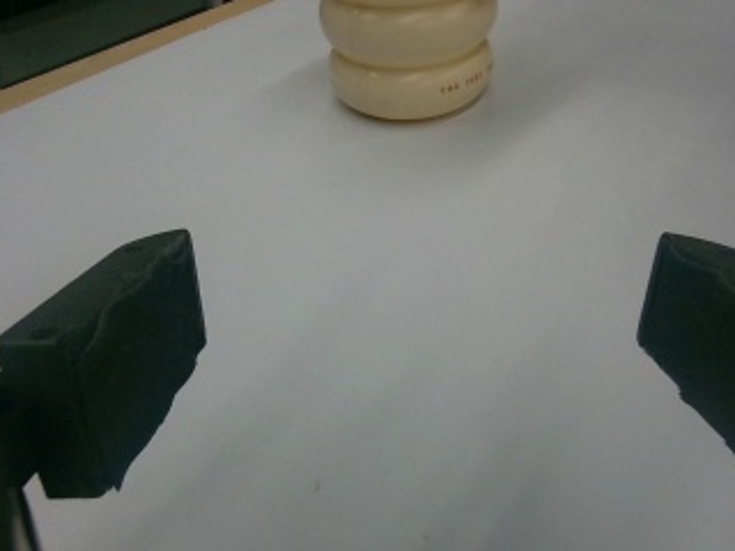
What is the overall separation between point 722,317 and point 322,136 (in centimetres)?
26.0

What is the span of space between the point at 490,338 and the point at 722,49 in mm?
308

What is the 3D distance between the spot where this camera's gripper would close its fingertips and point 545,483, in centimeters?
8.3

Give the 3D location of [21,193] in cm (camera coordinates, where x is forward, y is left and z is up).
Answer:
(29.0, 19.7, 4.7)

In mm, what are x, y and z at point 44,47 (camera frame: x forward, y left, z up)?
(1534, 974, 691)

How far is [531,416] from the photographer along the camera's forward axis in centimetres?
16.5

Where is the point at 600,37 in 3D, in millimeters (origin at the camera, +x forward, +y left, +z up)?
(365, -175, 178)

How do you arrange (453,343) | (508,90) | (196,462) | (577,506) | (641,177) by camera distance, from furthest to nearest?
(508,90), (641,177), (453,343), (196,462), (577,506)

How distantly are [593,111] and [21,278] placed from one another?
320mm

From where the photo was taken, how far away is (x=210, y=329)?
20.6cm

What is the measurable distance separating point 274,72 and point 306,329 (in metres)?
0.247

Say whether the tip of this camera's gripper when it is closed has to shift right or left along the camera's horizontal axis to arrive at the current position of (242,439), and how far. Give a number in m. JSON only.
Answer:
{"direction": "left", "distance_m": 0.056}

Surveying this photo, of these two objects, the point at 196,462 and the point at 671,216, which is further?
the point at 671,216

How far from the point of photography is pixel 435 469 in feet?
0.512

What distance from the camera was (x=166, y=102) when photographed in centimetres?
35.6

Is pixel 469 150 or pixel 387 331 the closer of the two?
pixel 387 331

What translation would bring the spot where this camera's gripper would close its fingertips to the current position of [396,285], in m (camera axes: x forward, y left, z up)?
(0.102, 0.002, -0.002)

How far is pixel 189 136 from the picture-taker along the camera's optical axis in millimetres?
319

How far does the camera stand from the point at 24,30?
147.8 centimetres

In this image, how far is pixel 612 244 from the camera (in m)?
0.217

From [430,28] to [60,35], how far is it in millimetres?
1728

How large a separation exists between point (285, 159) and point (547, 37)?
23.2 cm

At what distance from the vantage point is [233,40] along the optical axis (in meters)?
0.423

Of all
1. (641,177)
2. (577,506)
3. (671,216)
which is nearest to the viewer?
(577,506)

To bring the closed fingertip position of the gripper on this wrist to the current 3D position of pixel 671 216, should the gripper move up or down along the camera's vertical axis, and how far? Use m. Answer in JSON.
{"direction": "up", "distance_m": 0.029}

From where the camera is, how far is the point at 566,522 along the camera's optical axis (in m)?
0.142

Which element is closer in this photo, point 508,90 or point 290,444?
point 290,444
